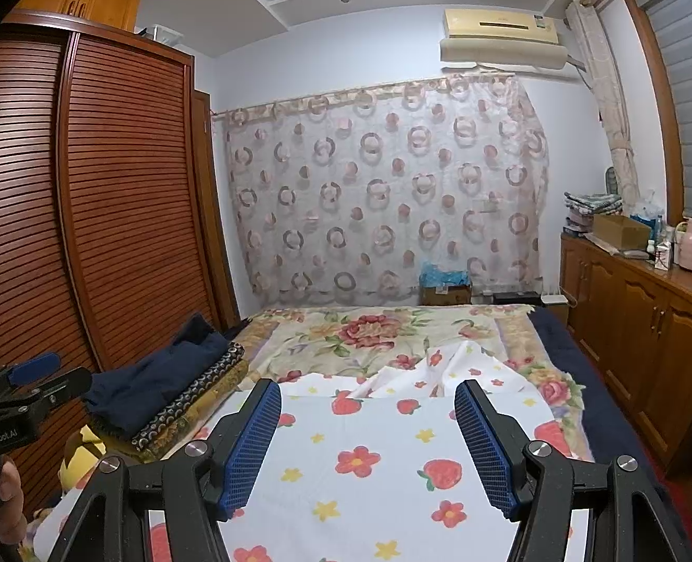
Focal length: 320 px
Q: distance between pixel column 437, row 299 and pixel column 96, row 293? I need it in m. A rough figure will do. Number only.
1.8

Distance of pixel column 437, row 299 from camera < 3 m? Reply YES or NO.
YES

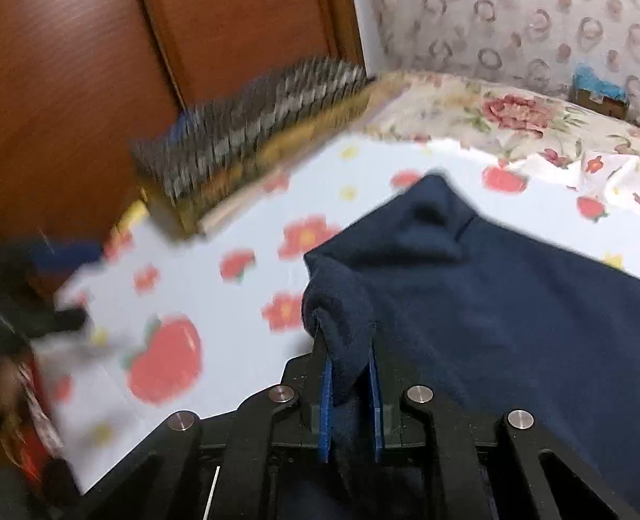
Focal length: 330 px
Q: distance between the navy garment at column 537, row 311 and pixel column 444, row 92? I need it in m. A rough figure will do. Number only.
1.2

Distance of pixel column 478, row 370 from camera < 0.081 m? Reply YES or NO.
NO

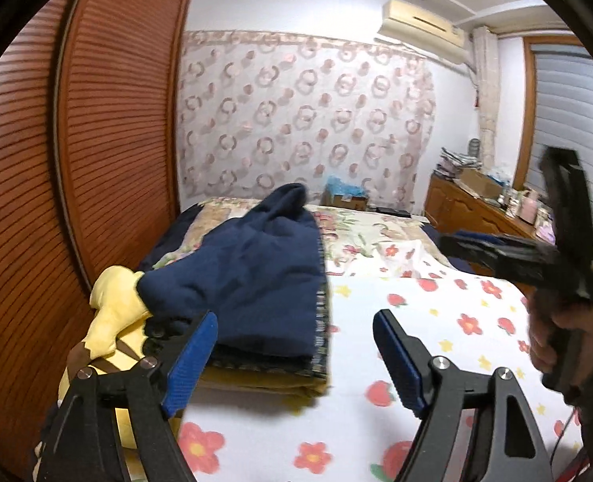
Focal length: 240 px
Q: distance between pixel column 327, row 104 and the floral bedsheet at column 440, row 342? I need it in m. A rough figure will do. Number only.
2.0

Distance of pixel column 211, row 285 from camera < 0.4 m? Reply YES or NO.
YES

